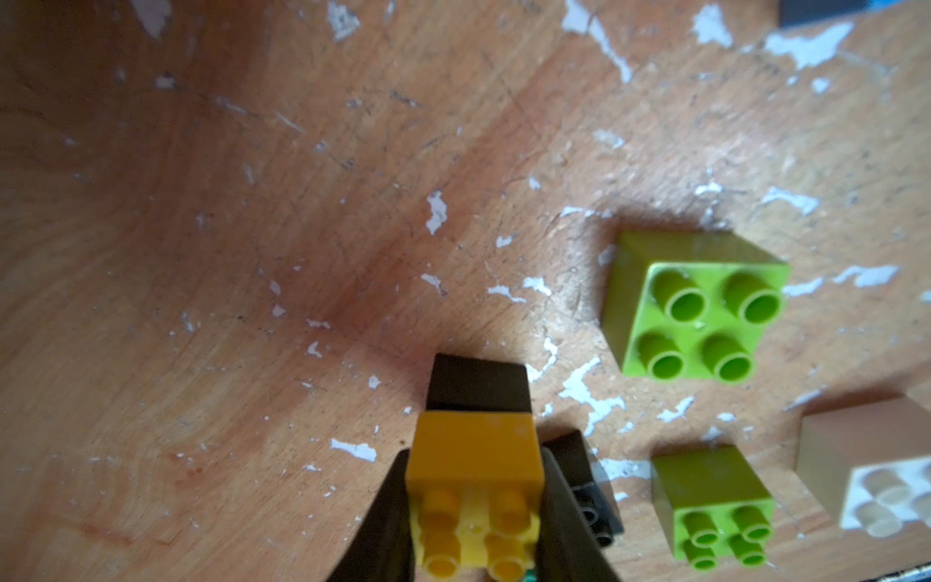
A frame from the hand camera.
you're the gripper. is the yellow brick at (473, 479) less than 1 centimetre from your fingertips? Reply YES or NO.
NO

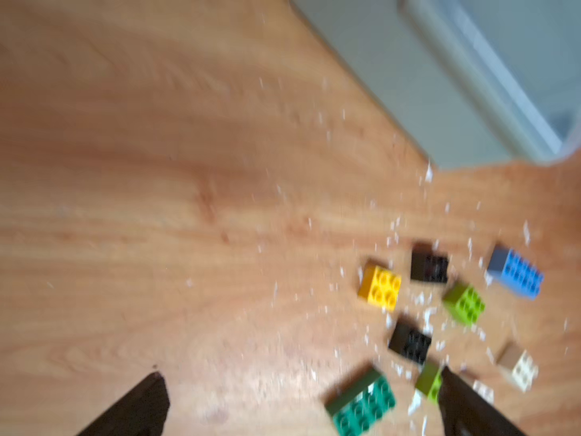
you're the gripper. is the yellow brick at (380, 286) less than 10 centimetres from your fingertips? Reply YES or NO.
NO

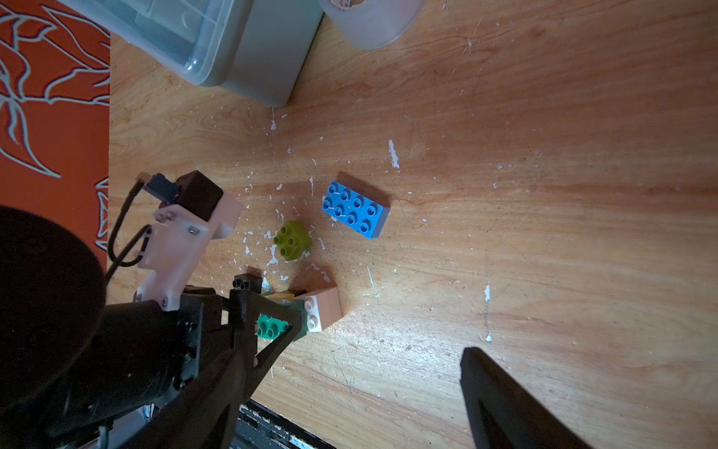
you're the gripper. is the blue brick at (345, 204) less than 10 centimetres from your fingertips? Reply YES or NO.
NO

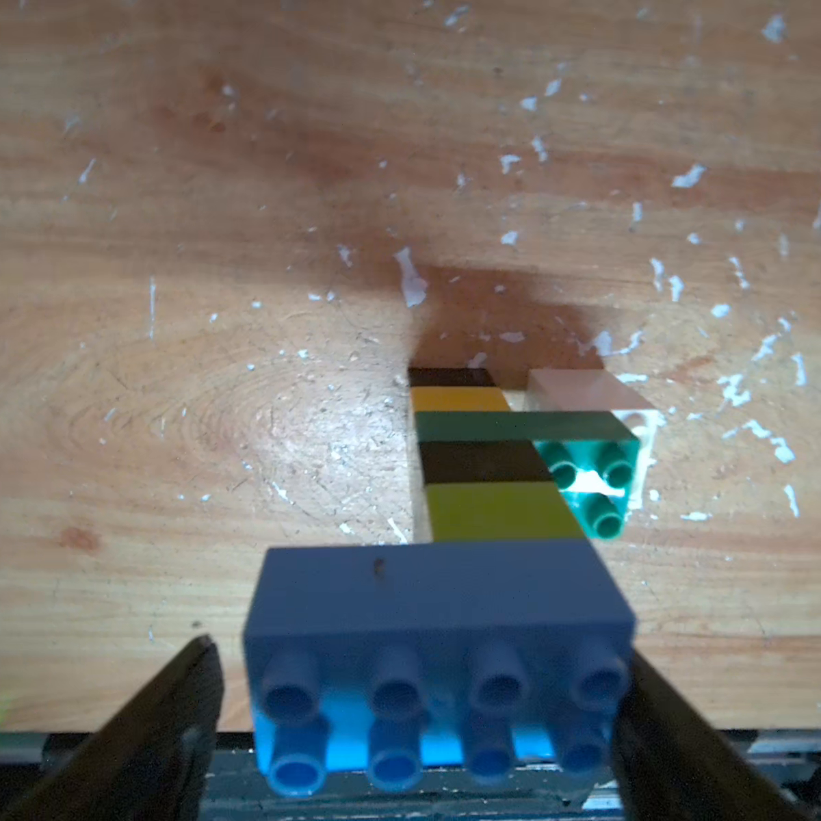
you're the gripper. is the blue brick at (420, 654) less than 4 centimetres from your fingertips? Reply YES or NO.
YES

